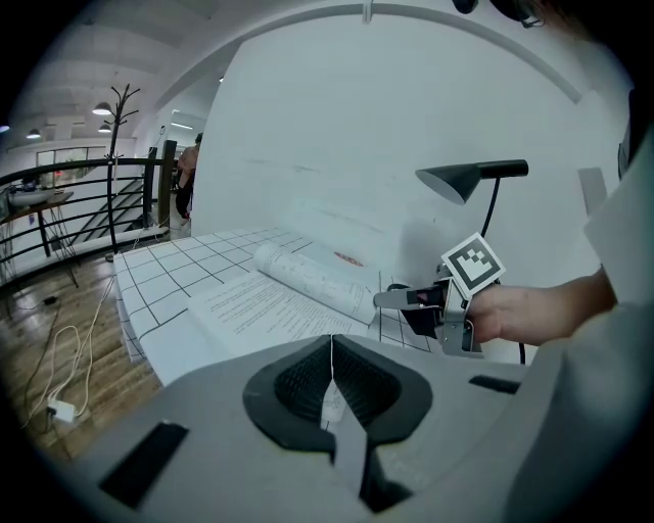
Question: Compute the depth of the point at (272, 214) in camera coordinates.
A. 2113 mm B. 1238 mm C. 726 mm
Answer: C

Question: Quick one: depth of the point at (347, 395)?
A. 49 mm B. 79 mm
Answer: B

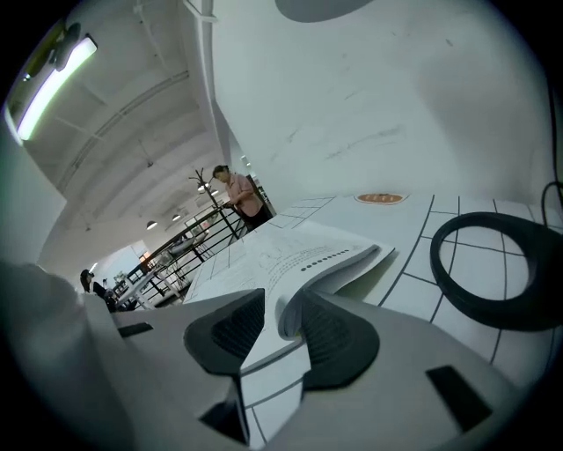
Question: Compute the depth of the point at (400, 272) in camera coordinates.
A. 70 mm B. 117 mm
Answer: B

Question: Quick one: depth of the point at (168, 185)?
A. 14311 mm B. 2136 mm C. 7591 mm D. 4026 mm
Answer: D

